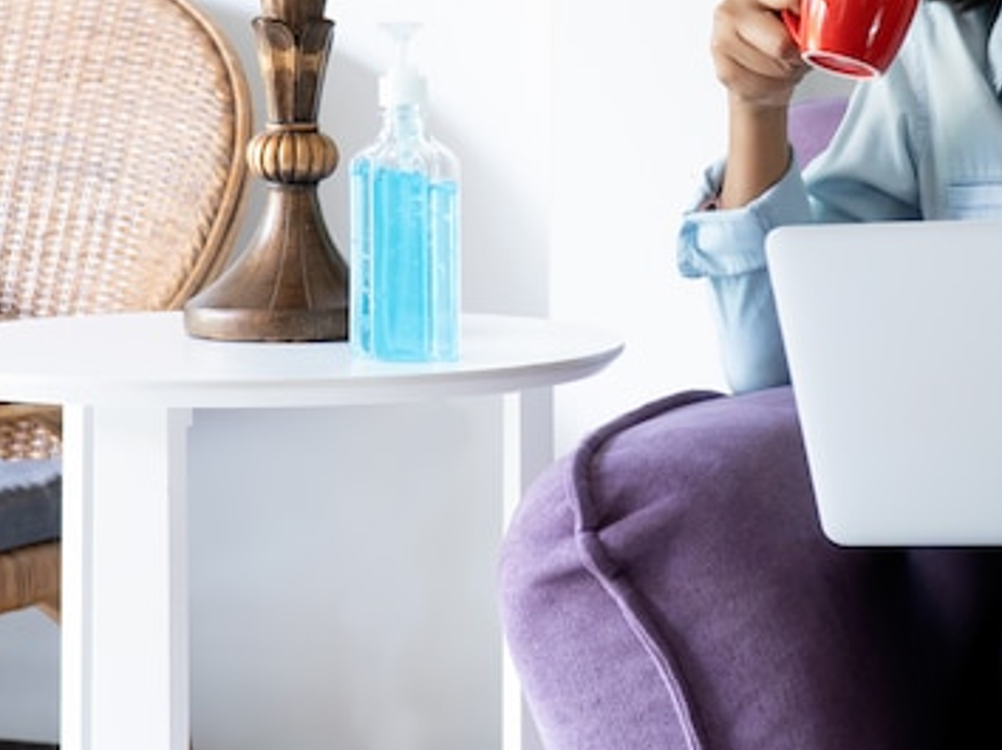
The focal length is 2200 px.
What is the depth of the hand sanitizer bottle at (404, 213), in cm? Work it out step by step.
Endpoints: (404, 22), (404, 363)
Physical size ≈ 22.9 cm
Size in the image = 363 - 22 = 341 px
Depth = focal length × physical size / size in the image = 2200 × 22.9 / 341 = 147.7 cm
